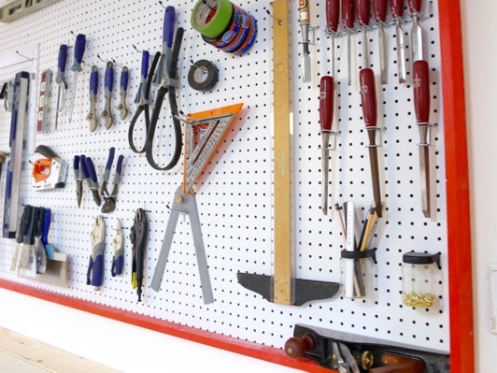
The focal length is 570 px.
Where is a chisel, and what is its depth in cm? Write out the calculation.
Position in the image: (423, 127)
Edge pixels: (419, 60), (427, 215)
Apparent span = sqrt((427 - 419)**2 + (215 - 60)**2) = 155 px
True span ~ 28.2 cm
Distance = focal length * true span / apparent span = 570 * 28.2 / 155 = 103.7 cm
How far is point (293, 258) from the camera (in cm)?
119.8
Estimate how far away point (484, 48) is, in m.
1.041
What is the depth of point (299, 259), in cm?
119.5
